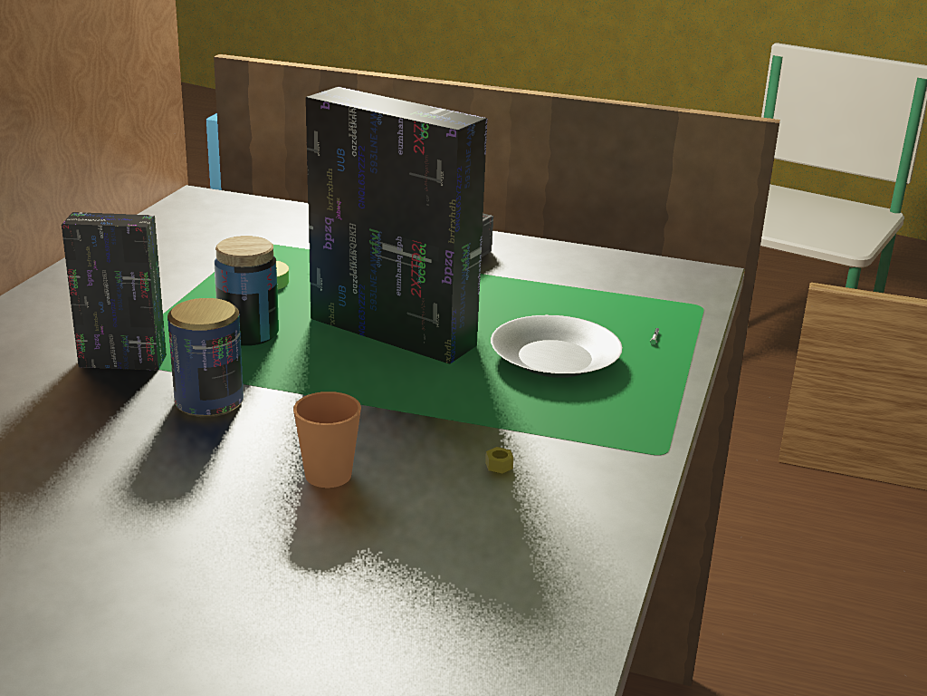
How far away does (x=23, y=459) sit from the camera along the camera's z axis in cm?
120.2

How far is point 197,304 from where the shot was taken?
4.211 feet

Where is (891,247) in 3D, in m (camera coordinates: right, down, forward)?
(1.159, -0.271, 3.267)

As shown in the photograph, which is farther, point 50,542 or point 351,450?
point 351,450

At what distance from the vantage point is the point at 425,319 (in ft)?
4.631

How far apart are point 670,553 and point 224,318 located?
1128mm

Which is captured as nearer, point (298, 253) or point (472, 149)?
point (472, 149)

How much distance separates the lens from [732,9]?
440.5cm

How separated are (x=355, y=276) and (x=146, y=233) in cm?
26.0

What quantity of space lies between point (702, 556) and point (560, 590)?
111.6 centimetres

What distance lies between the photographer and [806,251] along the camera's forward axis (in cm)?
298.5

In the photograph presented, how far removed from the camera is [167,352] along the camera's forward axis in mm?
1420

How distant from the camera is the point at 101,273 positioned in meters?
1.324

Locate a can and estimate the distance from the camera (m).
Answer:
(205, 357), 1.253 m

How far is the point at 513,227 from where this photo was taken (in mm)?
1949

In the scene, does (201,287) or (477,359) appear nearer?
(477,359)

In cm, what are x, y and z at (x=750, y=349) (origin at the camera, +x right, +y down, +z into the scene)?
(83.5, 0.4, 350.0)

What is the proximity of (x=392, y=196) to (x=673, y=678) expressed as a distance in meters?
1.253

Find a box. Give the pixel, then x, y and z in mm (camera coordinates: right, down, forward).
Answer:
(115,290), at (-385, -64, 1333)
